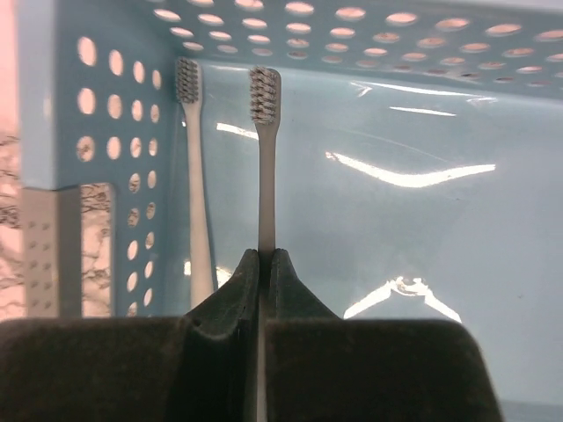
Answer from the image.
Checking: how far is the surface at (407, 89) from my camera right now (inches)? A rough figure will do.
7
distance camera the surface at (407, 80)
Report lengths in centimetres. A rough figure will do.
17
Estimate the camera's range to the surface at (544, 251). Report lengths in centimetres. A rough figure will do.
18
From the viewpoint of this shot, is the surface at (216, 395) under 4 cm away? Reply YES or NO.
NO
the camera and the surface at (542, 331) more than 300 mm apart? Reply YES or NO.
NO
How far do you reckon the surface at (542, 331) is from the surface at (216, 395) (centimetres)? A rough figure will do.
21
